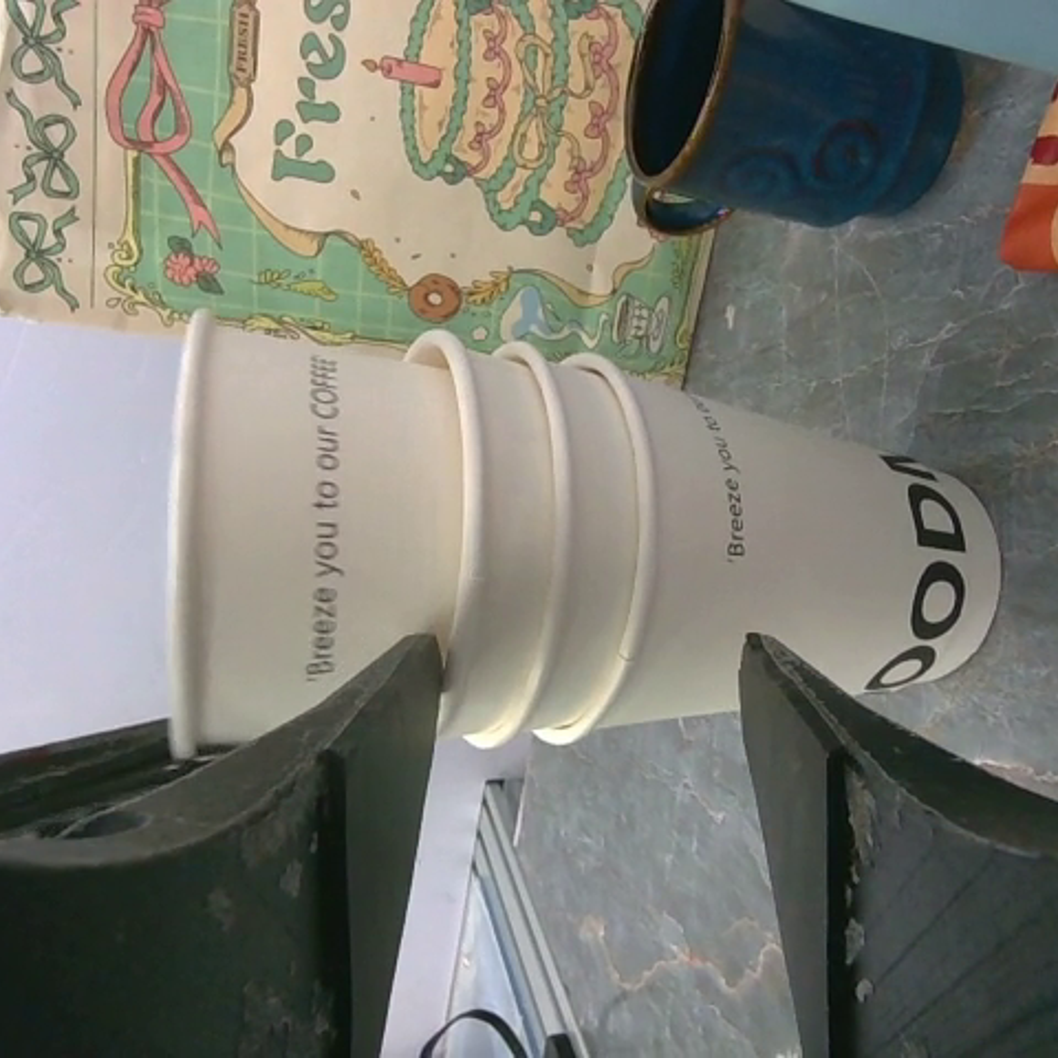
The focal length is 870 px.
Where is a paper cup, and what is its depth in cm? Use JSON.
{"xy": [316, 457], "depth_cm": 14.1}
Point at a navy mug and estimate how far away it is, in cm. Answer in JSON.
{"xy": [776, 109], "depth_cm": 21.8}
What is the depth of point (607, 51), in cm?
32.7
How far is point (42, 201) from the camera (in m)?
0.286
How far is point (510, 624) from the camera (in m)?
0.153
